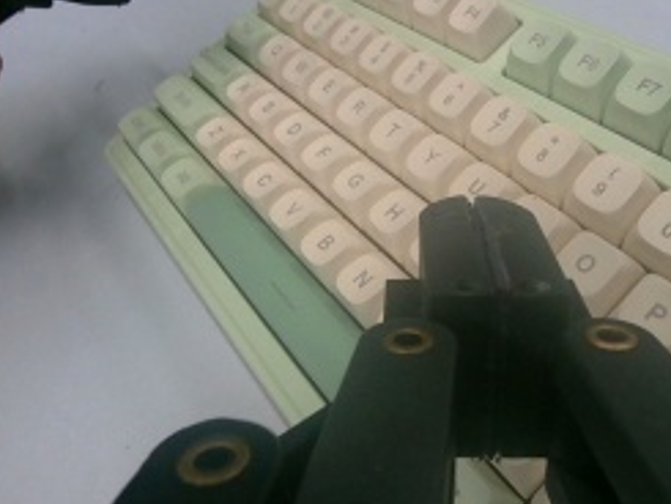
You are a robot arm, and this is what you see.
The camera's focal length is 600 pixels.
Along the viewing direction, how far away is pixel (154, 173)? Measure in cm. about 23 centimetres
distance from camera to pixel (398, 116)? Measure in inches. about 7 inches
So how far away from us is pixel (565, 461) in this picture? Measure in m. about 0.08 metres
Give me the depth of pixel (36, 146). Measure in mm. about 331 millimetres
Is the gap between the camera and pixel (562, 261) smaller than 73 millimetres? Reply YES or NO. NO
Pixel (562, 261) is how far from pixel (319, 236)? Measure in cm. about 7 centimetres
